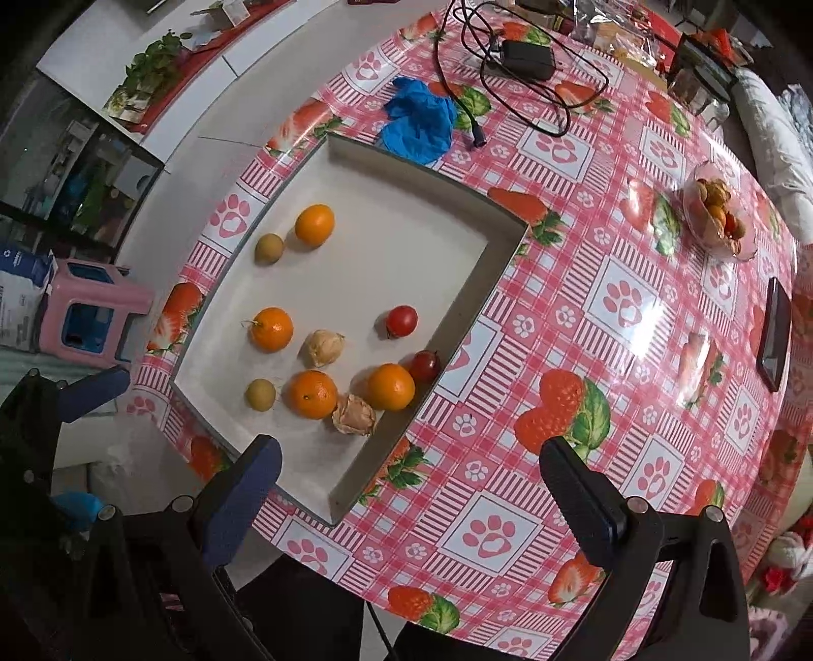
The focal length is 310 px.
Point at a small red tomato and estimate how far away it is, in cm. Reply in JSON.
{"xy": [402, 320], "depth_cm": 23.3}
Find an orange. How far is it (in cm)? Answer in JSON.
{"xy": [311, 391], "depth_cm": 22.4}
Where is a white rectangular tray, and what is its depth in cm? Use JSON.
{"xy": [416, 239], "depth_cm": 25.6}
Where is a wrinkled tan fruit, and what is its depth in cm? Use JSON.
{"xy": [260, 393], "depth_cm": 23.5}
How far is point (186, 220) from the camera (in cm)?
91.8
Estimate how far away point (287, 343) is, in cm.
24.7
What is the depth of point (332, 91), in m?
0.256
